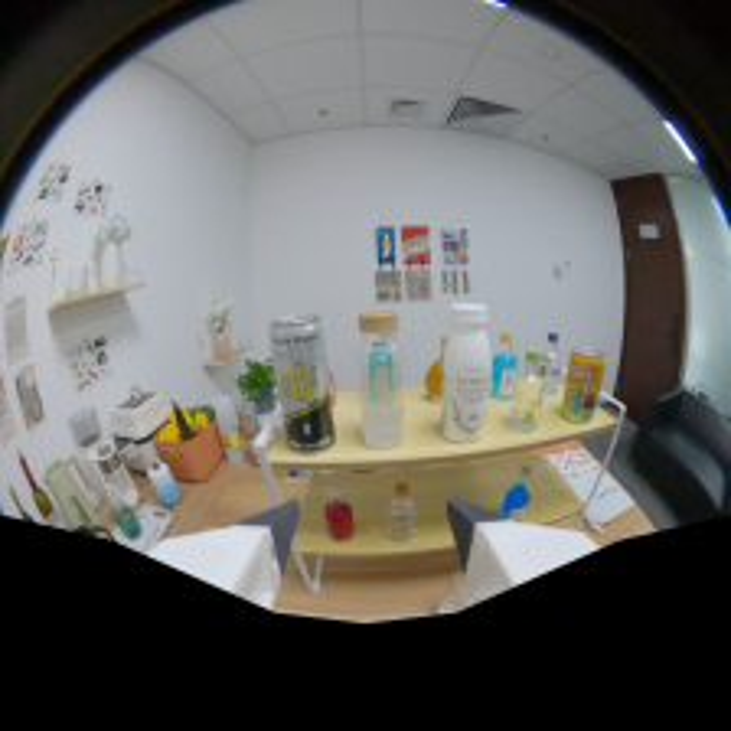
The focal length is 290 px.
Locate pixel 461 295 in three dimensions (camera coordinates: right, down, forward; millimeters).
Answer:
(721, -543, 2014)

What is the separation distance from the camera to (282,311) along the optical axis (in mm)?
2085

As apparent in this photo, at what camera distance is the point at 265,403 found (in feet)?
4.87

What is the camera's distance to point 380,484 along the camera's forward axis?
1.590 feet

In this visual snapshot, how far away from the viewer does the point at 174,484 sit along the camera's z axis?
0.59 meters

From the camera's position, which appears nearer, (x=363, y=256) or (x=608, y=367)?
(x=363, y=256)

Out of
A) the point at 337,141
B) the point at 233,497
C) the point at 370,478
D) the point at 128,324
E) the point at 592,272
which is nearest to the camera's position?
the point at 370,478

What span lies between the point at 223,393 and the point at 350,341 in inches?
39.72

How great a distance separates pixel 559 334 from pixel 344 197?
2108 millimetres

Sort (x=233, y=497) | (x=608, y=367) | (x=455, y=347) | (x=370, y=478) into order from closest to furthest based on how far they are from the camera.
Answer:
(x=455, y=347) < (x=370, y=478) < (x=233, y=497) < (x=608, y=367)

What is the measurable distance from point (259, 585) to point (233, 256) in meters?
1.97

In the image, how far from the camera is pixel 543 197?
172.8cm

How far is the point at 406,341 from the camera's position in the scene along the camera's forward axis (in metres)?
2.13

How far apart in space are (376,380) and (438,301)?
1.90 m

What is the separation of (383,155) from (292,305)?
137.5 cm

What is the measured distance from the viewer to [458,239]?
6.190 ft

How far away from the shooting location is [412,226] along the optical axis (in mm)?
1871

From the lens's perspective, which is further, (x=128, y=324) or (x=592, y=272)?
(x=592, y=272)

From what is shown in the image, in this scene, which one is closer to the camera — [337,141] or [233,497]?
[233,497]

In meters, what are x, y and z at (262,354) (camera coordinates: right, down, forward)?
(-0.823, -0.108, 2.181)

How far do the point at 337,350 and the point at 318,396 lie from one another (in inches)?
75.07

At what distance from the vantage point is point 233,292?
170.1cm

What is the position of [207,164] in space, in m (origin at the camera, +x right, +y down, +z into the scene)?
(-0.913, -1.171, 1.116)
